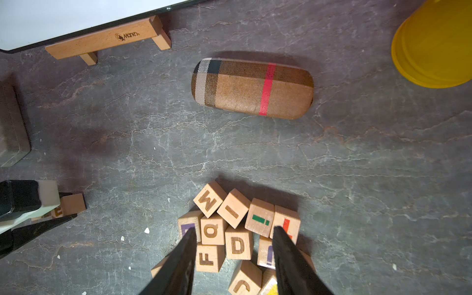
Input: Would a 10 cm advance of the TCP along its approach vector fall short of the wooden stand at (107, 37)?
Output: yes
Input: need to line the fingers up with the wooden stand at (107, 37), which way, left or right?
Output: left
